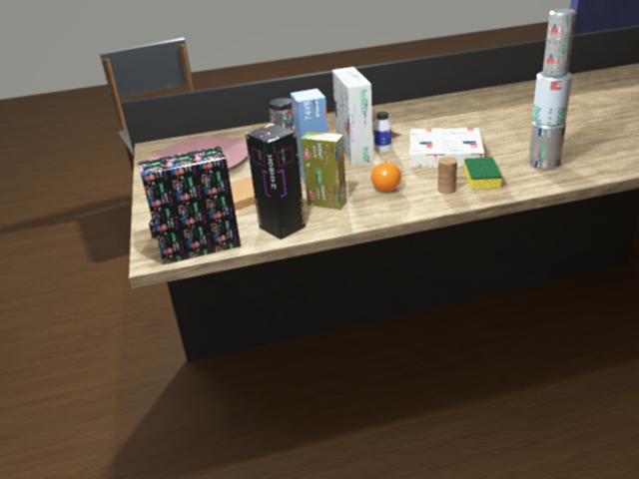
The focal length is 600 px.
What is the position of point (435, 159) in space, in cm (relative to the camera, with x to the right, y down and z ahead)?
(28.6, -19.7, 147.6)

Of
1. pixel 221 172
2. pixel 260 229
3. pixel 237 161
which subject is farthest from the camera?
pixel 237 161

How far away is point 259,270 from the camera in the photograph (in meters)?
2.111

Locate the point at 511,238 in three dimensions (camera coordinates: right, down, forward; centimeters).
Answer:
(74.1, -0.6, 231.7)

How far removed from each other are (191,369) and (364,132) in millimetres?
1180

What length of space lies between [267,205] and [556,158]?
2.296 feet

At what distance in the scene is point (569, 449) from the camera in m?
1.788

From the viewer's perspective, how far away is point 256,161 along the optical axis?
47.03 inches

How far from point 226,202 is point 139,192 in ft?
1.366

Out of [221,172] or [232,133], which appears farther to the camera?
[232,133]

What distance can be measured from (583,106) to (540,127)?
0.481 meters

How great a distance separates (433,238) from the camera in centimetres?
222.6

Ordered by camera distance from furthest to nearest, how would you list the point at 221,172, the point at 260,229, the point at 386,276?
the point at 386,276
the point at 260,229
the point at 221,172

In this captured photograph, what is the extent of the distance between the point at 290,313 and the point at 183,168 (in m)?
1.204

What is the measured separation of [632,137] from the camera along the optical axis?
155.1 cm

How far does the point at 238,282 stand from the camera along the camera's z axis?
2.114 m

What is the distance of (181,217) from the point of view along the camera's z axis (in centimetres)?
116.3

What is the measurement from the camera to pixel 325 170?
51.19 inches

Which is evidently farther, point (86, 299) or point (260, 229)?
point (86, 299)

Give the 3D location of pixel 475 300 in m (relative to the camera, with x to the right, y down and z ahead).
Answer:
(0.629, 0.247, 2.417)

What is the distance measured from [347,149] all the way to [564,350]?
117.8cm

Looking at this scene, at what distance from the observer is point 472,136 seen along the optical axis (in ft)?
5.056

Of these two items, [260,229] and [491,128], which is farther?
[491,128]
